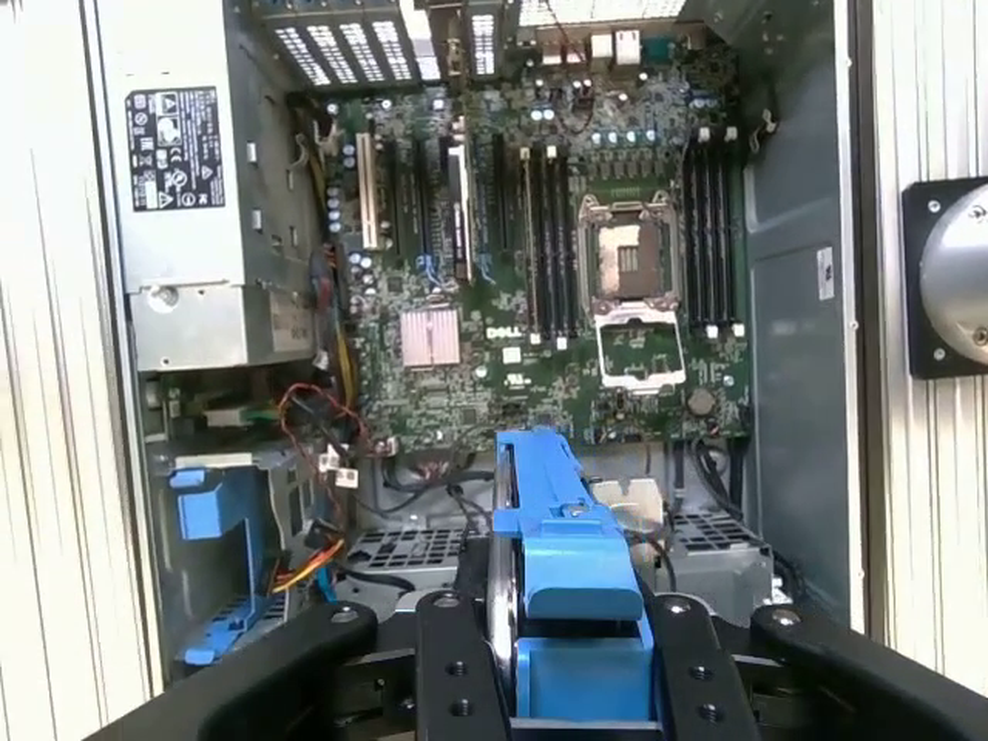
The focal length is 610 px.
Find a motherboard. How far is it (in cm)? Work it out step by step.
Pixel: (536, 230)
Edges: (346, 259), (744, 238)
Span in the image = √((744 - 346)² + (259 - 238)²) = 399 px
Real span ≈ 30.8 cm
Depth = focal length × real span / span in the image = 610 × 30.8 / 399 = 47.1 cm
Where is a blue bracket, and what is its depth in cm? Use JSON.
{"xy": [218, 500], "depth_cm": 34.8}
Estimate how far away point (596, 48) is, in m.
0.431
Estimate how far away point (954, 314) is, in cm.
46.7
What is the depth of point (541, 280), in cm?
47.0
